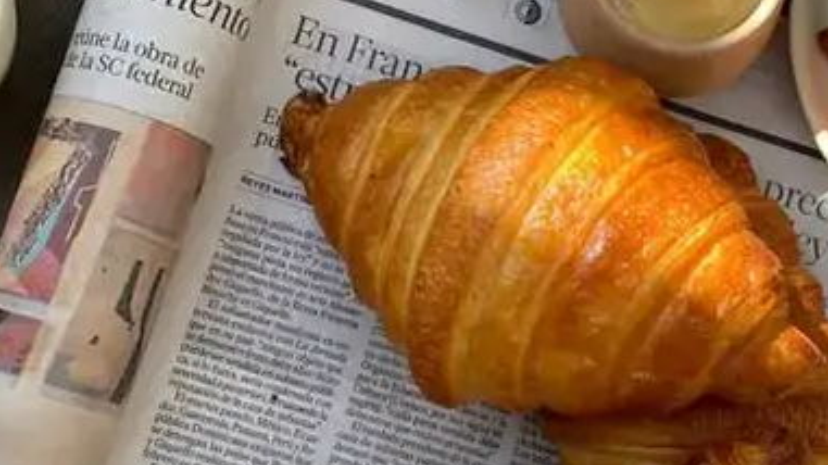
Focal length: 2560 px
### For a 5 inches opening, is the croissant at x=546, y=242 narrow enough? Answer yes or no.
Yes.

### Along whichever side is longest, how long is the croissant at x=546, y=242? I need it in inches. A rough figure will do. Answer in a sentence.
I'd put the croissant at x=546, y=242 at 6 inches.

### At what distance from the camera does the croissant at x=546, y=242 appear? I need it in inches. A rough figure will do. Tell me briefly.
26 inches.

